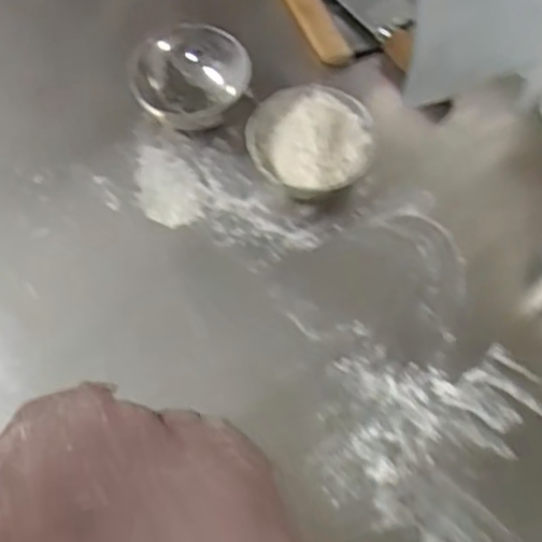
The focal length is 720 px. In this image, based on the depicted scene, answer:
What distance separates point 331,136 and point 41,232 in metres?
0.283

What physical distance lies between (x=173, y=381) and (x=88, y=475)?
19.3 cm

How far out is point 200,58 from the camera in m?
0.705

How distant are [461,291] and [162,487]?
329 mm

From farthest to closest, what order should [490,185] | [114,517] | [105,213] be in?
[490,185], [105,213], [114,517]

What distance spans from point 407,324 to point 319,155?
0.165 m

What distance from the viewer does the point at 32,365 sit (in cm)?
60.1

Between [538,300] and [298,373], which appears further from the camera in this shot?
[538,300]

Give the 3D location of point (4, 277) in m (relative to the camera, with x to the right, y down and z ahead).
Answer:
(-0.242, 0.007, 0.636)

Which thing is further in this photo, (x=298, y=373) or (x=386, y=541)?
(x=298, y=373)

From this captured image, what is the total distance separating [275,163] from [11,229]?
0.253 m

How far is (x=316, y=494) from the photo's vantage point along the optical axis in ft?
1.830

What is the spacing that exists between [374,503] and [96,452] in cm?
23.9

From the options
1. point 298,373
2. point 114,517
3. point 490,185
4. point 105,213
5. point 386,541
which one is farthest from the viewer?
point 490,185

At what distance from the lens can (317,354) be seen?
0.612 m

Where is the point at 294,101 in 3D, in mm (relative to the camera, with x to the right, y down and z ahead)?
(21, -157, 672)

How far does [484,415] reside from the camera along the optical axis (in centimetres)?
58.9

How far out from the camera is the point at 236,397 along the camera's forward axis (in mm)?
595

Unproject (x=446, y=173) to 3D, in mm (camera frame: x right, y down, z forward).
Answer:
(179, -99, 749)

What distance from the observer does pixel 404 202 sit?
0.672m

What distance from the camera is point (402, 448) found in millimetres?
575

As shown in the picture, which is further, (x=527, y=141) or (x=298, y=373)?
(x=527, y=141)

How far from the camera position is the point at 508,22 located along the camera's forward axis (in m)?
0.616
